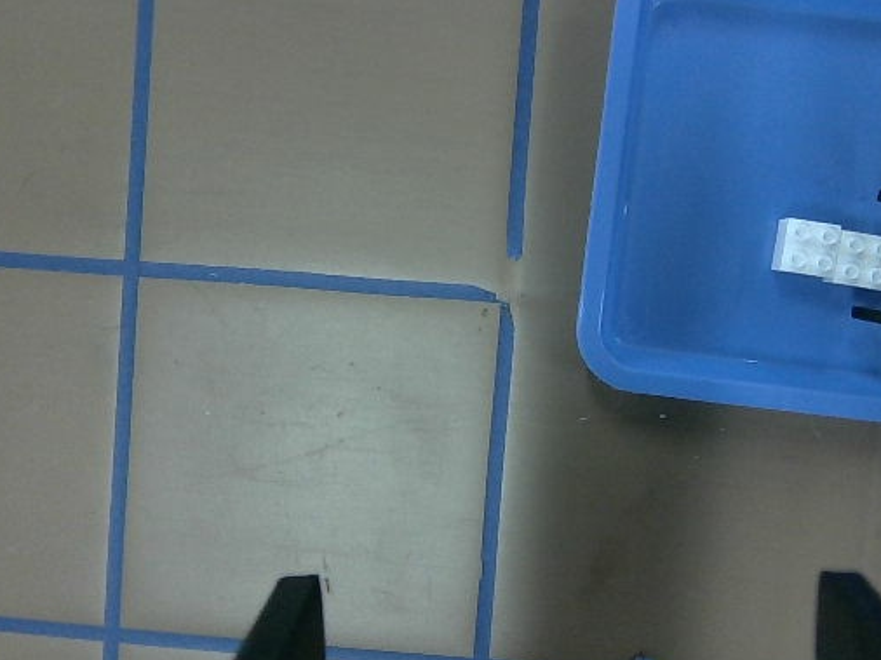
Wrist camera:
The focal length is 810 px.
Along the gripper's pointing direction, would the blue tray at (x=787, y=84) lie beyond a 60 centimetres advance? No
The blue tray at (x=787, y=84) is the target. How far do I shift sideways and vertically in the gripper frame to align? You'd move 155 millimetres right and 146 millimetres up.
